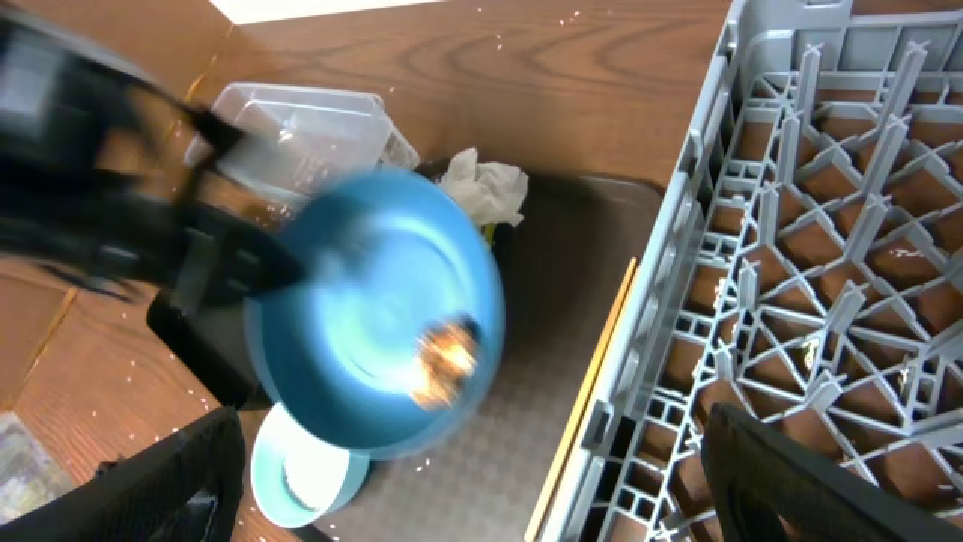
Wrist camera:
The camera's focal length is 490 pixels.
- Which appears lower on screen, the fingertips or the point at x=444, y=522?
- The point at x=444, y=522 is lower in the image.
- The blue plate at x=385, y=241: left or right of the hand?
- Hmm, left.
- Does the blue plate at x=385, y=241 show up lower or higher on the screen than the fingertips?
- In the picture, the blue plate at x=385, y=241 appears higher than the fingertips.
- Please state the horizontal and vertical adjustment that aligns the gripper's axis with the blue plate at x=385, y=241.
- Move 75 mm left and 72 mm down.
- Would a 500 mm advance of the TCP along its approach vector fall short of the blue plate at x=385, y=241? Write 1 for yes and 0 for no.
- 0
